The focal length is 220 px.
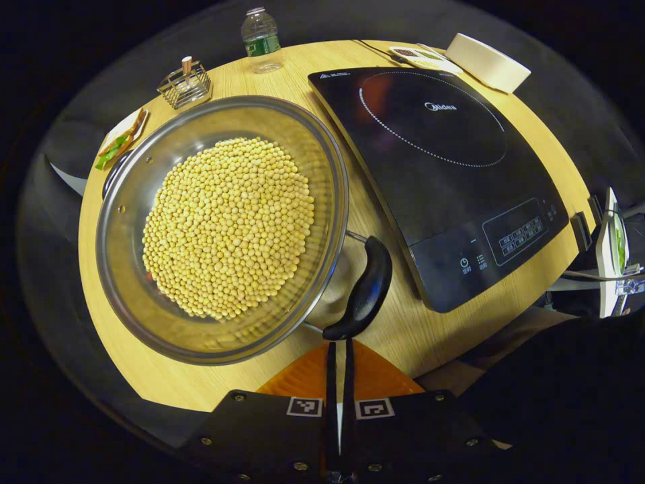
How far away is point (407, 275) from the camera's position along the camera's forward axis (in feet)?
0.609

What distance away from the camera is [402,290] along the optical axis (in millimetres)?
184

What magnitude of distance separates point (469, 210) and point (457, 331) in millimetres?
140

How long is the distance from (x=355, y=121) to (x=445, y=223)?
13.2cm

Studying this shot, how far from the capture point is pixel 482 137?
16.1 cm

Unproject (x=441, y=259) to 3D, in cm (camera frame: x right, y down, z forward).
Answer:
(8.9, 1.5, 14.4)

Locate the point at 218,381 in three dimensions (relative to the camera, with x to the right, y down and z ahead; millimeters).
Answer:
(-122, 176, 173)

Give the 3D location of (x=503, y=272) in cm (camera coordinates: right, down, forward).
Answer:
(15.7, 3.0, 13.7)

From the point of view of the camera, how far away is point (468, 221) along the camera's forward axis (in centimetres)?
14.7

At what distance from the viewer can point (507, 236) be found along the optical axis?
0.141m

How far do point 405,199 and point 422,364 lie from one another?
187 mm

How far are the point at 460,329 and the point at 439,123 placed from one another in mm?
245

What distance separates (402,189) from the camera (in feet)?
0.508

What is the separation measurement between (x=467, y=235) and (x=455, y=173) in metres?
0.065

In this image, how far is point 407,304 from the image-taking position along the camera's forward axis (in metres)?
0.182

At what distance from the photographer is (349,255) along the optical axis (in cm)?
19.0

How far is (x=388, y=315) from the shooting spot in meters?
0.181

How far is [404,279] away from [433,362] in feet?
0.368
